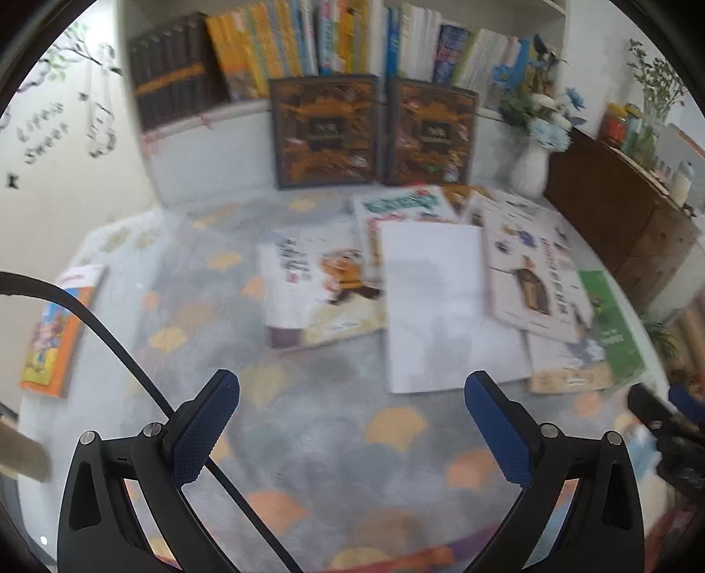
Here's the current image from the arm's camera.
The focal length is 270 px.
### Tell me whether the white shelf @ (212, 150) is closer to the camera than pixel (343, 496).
no

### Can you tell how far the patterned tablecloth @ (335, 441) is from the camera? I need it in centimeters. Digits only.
23.0

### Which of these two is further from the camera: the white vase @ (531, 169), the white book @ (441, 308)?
white vase

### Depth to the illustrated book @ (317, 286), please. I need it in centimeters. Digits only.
33.8

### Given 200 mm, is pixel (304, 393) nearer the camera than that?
no

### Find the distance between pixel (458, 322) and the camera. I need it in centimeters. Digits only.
30.2

